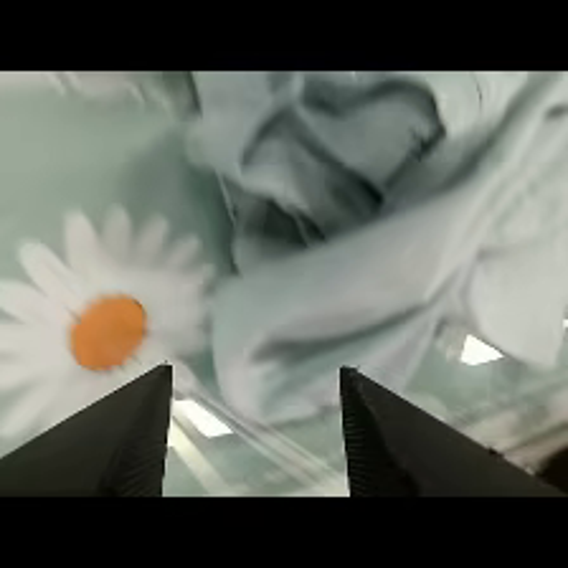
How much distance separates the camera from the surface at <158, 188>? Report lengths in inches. approx. 10.7 inches
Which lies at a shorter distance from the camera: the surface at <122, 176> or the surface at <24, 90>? the surface at <24, 90>
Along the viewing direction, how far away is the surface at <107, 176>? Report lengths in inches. approx. 10.0 inches
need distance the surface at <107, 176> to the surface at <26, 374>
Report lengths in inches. approx. 3.5 inches
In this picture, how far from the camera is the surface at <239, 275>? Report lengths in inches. approx. 12.3 inches
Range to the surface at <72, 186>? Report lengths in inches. approx. 9.7 inches
